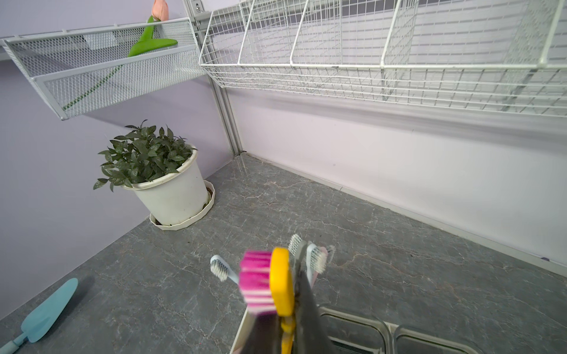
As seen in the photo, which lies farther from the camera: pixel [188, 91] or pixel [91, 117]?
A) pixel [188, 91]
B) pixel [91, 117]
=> A) pixel [188, 91]
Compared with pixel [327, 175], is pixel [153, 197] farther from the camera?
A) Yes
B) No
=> B) No
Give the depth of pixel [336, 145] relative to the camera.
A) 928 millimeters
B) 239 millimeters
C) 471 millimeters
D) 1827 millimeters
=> C) 471 millimeters
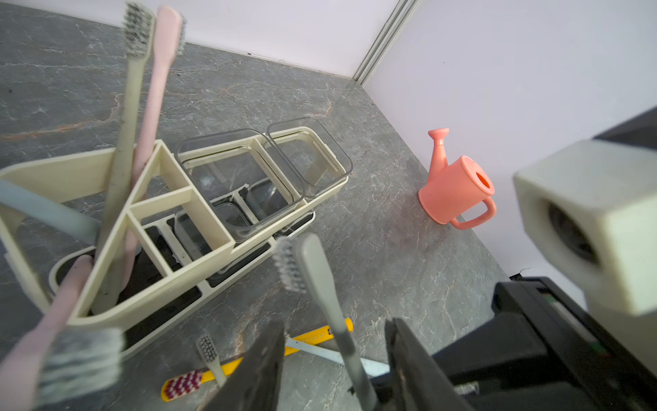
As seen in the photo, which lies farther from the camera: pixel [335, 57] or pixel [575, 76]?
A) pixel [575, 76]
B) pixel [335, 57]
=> B) pixel [335, 57]
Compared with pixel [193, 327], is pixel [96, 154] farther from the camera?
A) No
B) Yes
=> A) No
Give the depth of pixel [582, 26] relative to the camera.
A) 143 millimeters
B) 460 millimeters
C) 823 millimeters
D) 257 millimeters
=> B) 460 millimeters
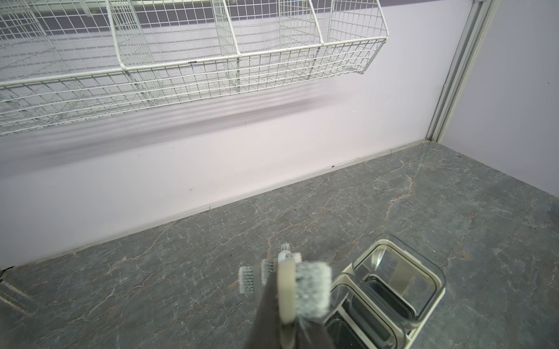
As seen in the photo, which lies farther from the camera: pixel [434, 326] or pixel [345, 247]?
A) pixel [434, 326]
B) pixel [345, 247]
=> B) pixel [345, 247]
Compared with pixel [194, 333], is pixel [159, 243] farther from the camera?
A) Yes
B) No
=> A) Yes
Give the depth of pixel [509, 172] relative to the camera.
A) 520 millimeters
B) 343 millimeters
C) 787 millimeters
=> A) 520 millimeters
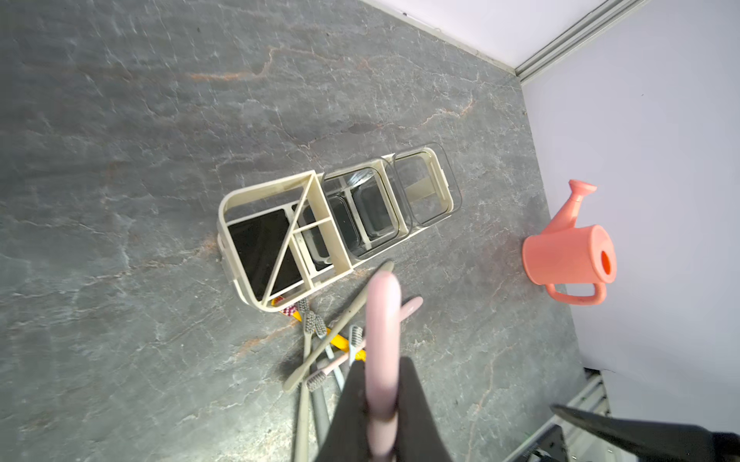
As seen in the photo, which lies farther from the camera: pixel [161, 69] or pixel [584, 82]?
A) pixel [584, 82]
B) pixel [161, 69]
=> A) pixel [584, 82]
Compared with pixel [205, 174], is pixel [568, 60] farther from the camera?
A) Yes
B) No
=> A) Yes
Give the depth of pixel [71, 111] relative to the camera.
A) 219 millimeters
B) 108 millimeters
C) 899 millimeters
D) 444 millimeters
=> A) 219 millimeters
